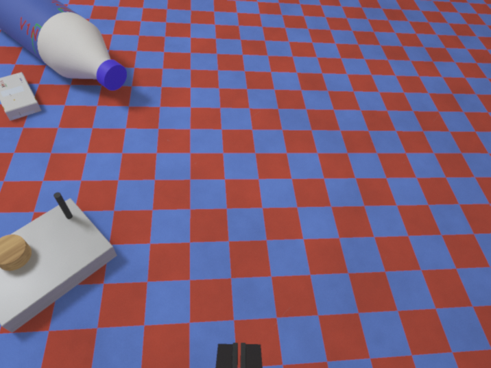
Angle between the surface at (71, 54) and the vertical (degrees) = 34
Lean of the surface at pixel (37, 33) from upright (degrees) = 37
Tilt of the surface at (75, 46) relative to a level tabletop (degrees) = 38
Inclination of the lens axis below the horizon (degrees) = 54
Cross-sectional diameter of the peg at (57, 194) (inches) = 0.2
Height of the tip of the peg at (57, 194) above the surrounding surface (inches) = 1.3
